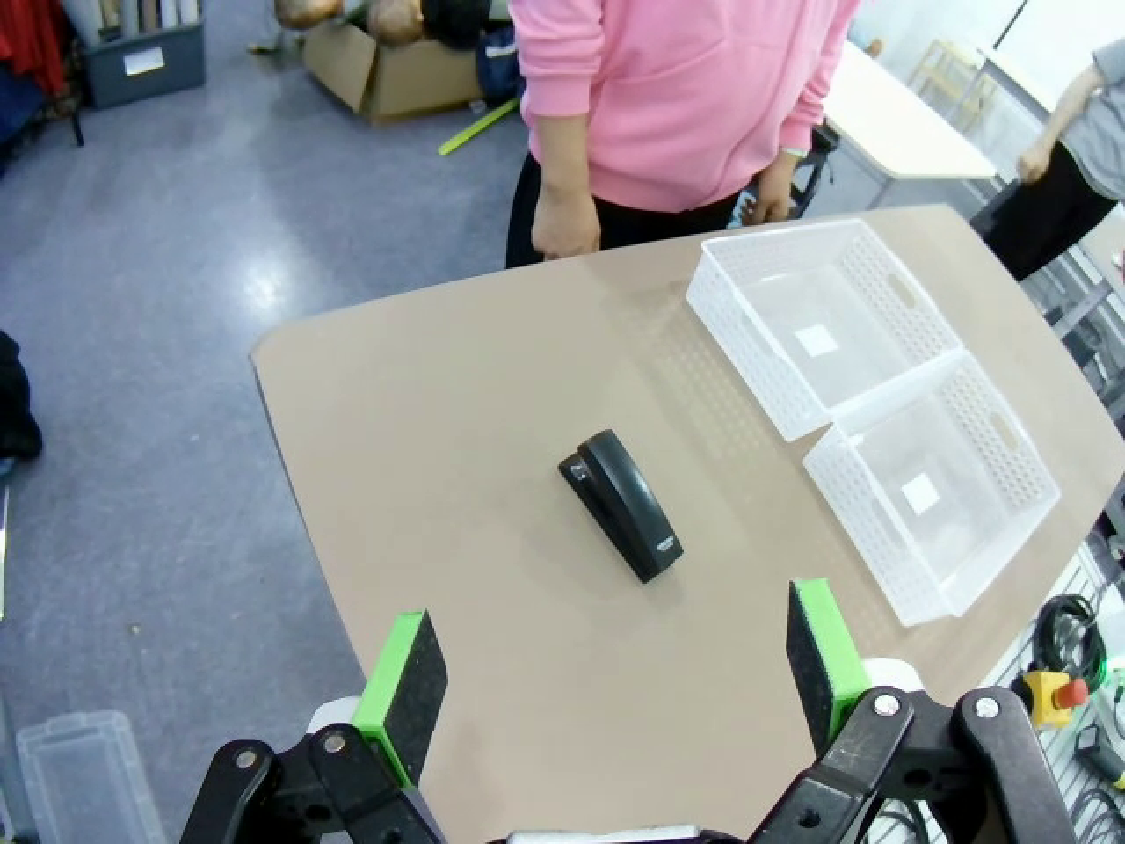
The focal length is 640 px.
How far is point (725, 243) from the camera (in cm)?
62.7
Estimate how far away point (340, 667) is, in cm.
118.3
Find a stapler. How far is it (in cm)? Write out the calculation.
Location: (621, 503)
Opposite edges: (580, 444), (670, 565)
Span in the image = sqrt((670 - 580)^2 + (565 - 444)^2) = 151 px
Physical span ≈ 11.4 cm
Depth = focal length * physical span / span in the image = 640 * 11.4 / 151 = 48.3 cm
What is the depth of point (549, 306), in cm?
60.7
